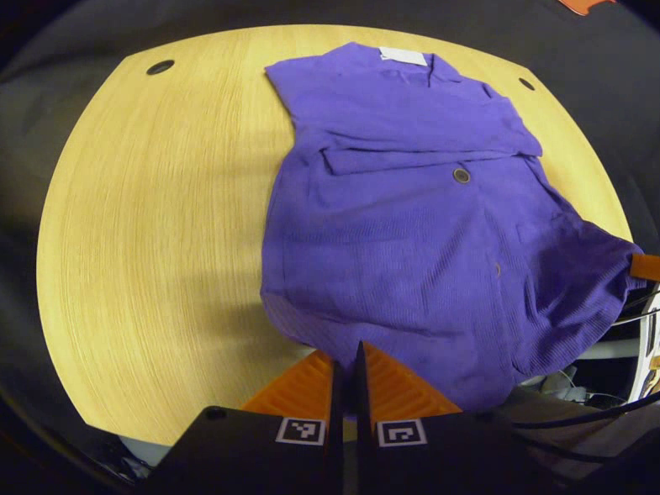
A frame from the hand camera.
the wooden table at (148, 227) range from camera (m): 0.24
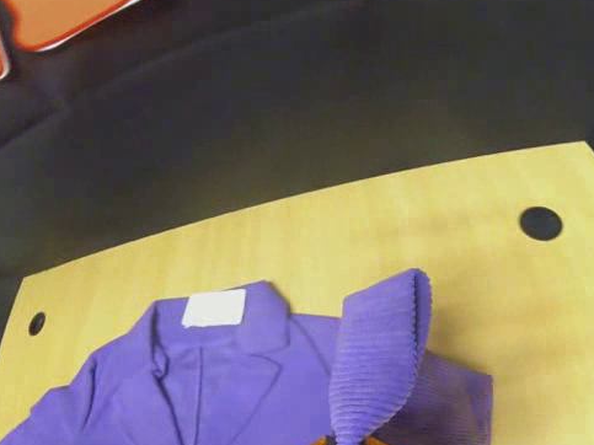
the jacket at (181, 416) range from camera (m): 0.38
